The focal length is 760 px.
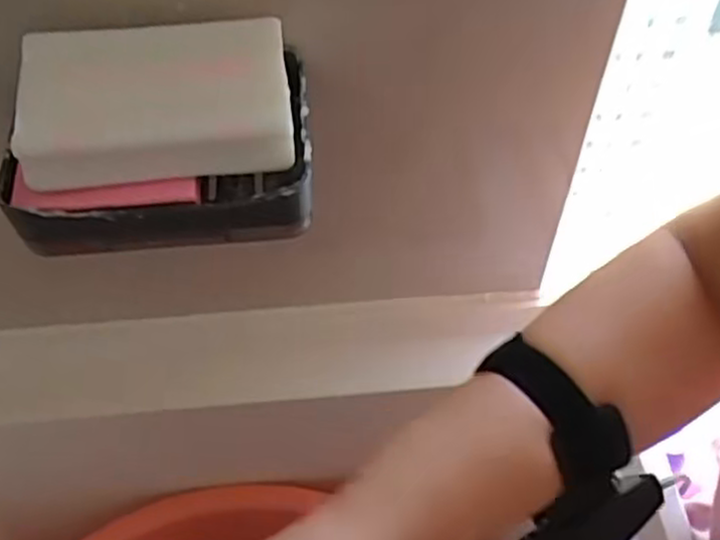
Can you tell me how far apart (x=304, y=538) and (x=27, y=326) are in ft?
0.99

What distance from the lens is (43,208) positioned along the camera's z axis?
31.3 cm

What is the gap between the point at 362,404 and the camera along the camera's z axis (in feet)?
1.65

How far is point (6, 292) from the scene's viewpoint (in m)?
0.49

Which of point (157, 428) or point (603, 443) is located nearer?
point (603, 443)

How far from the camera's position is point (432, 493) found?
0.30 m

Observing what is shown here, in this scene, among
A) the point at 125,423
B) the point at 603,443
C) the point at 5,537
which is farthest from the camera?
the point at 5,537

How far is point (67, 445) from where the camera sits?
0.51 meters

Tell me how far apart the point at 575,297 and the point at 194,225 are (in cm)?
17.6

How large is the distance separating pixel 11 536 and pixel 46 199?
0.36 meters

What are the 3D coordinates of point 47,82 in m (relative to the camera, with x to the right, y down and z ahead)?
(-0.124, -0.075, 0.301)

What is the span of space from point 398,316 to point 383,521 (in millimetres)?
240

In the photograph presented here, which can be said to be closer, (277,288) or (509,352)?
(509,352)

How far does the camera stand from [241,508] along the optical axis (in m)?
0.54

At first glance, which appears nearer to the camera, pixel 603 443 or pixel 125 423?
pixel 603 443

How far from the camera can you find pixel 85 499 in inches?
22.02

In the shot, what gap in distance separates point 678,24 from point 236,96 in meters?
0.33

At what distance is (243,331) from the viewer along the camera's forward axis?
20.33 inches

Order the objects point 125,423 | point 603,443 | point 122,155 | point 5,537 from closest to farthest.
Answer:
point 122,155 < point 603,443 < point 125,423 < point 5,537

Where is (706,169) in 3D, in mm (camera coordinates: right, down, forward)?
(231, -67, 510)

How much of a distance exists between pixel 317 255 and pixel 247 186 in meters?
0.16

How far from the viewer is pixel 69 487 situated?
0.55m

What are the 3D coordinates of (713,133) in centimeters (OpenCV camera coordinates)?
(23.0, -8.9, 49.7)
